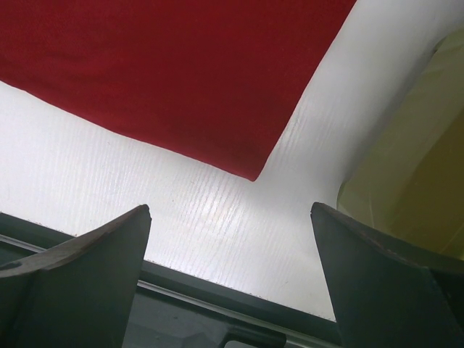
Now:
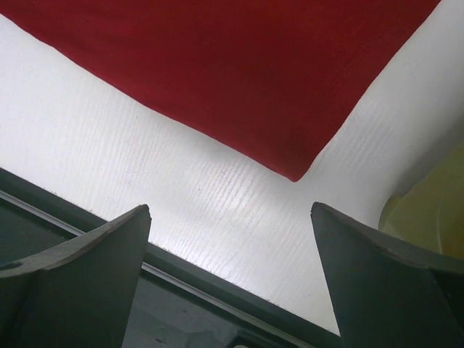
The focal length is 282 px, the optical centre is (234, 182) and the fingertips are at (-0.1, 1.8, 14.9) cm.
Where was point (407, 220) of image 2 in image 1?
[351, 200]
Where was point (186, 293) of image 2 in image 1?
[175, 300]
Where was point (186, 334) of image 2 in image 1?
[180, 339]
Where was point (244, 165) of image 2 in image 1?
[209, 173]
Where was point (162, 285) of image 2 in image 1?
[151, 295]
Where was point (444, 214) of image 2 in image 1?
[374, 189]
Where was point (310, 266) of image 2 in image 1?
[282, 256]
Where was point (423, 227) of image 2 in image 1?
[362, 202]
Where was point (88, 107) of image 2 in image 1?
[63, 140]
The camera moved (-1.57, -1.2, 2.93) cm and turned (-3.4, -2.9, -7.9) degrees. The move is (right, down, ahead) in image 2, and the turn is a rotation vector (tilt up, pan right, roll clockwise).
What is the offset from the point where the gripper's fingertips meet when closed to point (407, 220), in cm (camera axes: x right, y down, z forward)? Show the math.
Same point in image 1: (351, 200)
Lens distortion: small
Corrected for the turn = (351, 200) rotated by (3.4, 2.9, 7.9) degrees = (365, 201)
Shift in x = 365 - 407 = -42 px
Pixels from centre = 365 - 234 = 131 px
Depth = (focal length × move right - pixels from centre × move ahead) / shift = (282 × (-1.57) - 131 × 2.93) / (-42) = (-442.74 - 383.83) / (-42) = -826.57 / (-42) = 19.7 cm
Right of the camera = (x - centre x) × depth / focal length = (407 - 234) × 19.7 / 282 = 12.1 cm
Down from the camera = (y - centre y) × depth / focal length = (220 - 182) × 19.7 / 282 = 2.7 cm
From the fingertips = (right, down, depth) - fingertips = (12.1, 2.7, 19.7) - (-0.1, 1.8, 14.9) = (12.2, 0.9, 4.8) cm
Between the fingers? no
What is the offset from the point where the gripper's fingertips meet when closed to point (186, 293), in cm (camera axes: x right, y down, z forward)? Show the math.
Same point in image 1: (175, 300)
Lens distortion: small
Corrected for the turn = (175, 300) rotated by (3.4, 2.9, 7.9) degrees = (177, 272)
Shift in y = 272 - 293 = -21 px
Pixels from centre = 272 - 182 = 90 px
Depth = (focal length × move down - pixels from centre × move ahead) / shift = (282 × (-1.2) - 90 × 2.93) / (-21) = (-338.4 - 263.7) / (-21) = -602.1 / (-21) = 28.7 cm
Right of the camera = (x - centre x) × depth / focal length = (186 - 234) × 28.7 / 282 = -4.9 cm
Down from the camera = (y - centre y) × depth / focal length = (293 - 182) × 28.7 / 282 = 11.3 cm
From the fingertips = (right, down, depth) - fingertips = (-4.9, 11.3, 28.7) - (-0.1, 1.8, 14.9) = (-4.8, 9.5, 13.8) cm
Between the fingers? no
